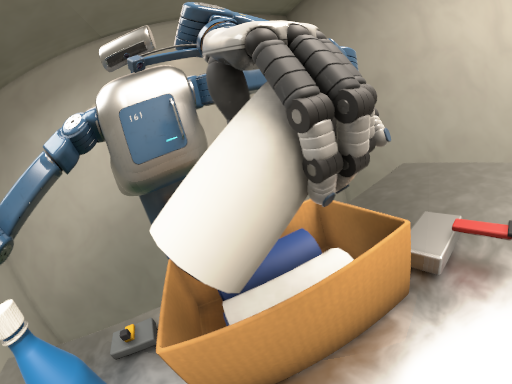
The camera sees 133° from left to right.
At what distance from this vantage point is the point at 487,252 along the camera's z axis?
0.669 ft

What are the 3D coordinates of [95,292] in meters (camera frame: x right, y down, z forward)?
(-1.451, 0.909, 1.474)

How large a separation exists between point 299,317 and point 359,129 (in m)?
0.166

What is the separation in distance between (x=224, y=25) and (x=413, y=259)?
1.383 ft

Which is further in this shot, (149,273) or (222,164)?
(149,273)

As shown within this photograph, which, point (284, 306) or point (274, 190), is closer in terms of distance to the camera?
point (274, 190)

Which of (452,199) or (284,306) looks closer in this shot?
(284,306)

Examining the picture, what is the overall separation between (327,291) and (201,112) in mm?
1922

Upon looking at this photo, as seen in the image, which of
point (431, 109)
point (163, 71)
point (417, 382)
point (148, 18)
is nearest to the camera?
point (417, 382)

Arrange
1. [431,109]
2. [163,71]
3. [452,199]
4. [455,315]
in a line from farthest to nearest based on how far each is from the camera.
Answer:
[431,109] → [163,71] → [452,199] → [455,315]

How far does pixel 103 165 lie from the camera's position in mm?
1500

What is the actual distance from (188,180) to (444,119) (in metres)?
2.009

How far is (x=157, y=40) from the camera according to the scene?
1.582 metres

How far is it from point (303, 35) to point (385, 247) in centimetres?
21.2

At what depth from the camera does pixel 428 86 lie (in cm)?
125.8

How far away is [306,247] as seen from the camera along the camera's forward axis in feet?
1.050

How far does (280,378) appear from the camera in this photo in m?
0.186

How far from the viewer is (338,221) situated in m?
0.361

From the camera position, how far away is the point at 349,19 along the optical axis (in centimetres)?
154.2

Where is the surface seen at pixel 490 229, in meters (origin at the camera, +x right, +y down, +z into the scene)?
(0.336, 0.054, 0.182)

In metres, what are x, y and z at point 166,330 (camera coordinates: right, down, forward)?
(-0.092, 0.142, 0.182)

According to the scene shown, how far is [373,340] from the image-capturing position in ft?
0.647

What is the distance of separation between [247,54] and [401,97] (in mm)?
2041
